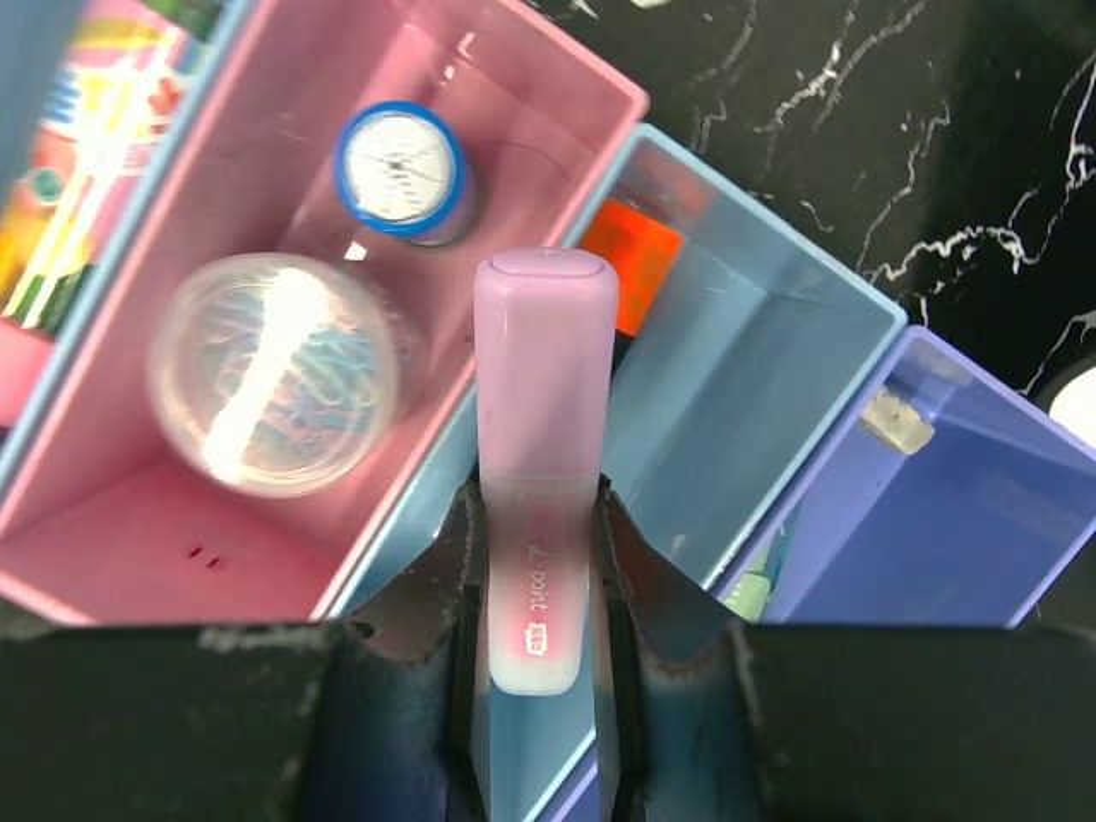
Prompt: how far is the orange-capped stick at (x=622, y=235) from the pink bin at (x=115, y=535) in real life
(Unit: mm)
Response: Approx. 160 mm

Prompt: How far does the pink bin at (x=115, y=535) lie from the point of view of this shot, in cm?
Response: Approx. 18 cm

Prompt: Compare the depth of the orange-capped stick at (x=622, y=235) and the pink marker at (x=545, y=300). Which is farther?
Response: The orange-capped stick

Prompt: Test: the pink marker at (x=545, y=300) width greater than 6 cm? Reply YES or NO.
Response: NO

